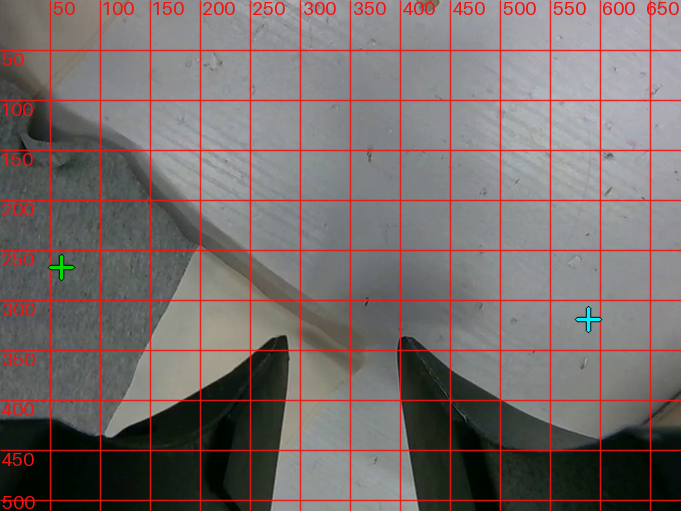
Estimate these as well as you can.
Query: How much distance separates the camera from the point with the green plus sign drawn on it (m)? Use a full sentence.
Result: From the lens, the point with the green plus sign drawn on it is about 0.180 metres away.
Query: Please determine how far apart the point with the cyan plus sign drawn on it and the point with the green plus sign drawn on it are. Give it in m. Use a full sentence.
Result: Between the point with the cyan plus sign drawn on it and the point with the green plus sign drawn on it, the distance is 0.205 metres.
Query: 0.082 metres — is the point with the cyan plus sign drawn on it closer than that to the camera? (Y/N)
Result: N
